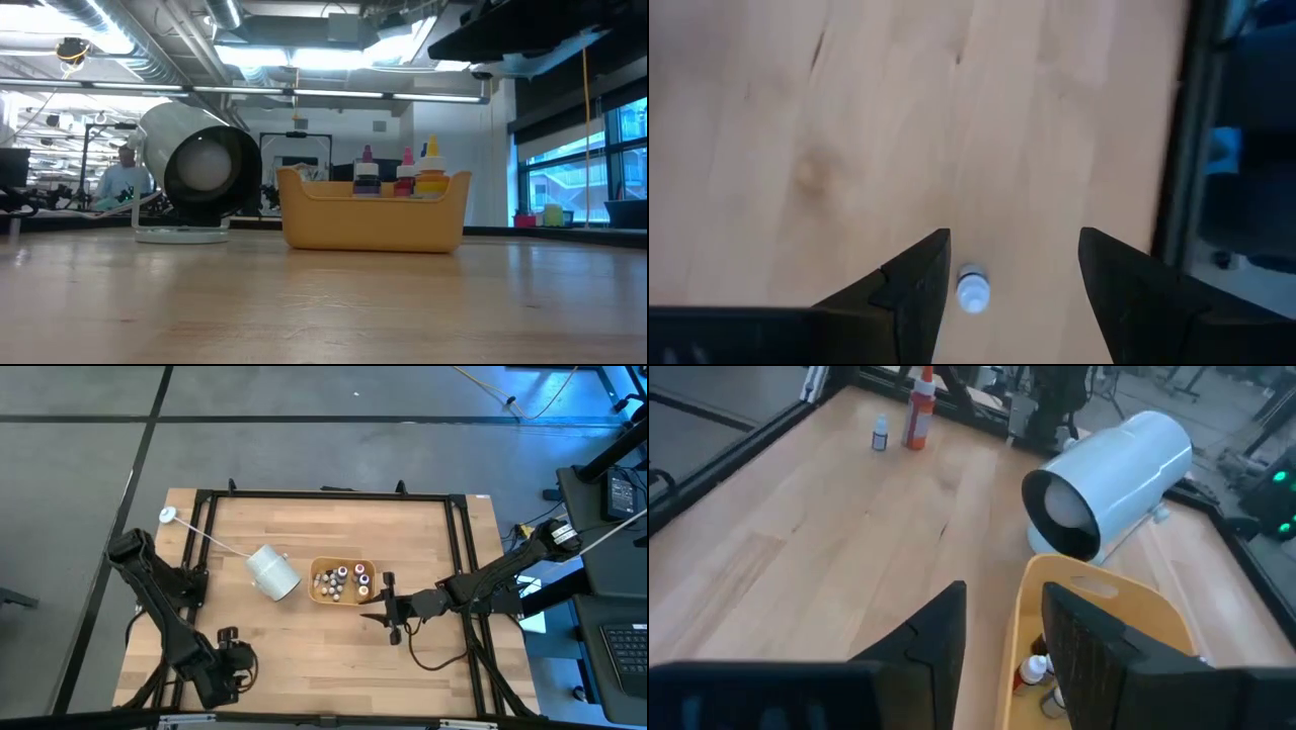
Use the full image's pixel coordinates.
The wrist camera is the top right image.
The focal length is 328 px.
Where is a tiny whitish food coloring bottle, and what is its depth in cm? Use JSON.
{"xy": [972, 288], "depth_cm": 18.5}
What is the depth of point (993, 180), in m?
0.23
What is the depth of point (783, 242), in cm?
20.5
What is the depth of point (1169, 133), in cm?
24.7
